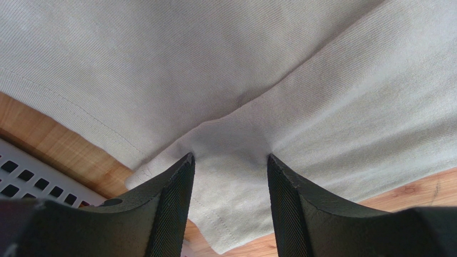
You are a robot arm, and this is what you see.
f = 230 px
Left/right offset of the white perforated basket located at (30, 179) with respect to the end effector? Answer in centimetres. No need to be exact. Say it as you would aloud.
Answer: Left by thirteen centimetres.
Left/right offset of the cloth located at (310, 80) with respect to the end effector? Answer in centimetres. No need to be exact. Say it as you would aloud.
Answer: Right by four centimetres.
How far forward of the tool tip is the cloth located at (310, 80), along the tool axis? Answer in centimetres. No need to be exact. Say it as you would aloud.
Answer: One centimetre.
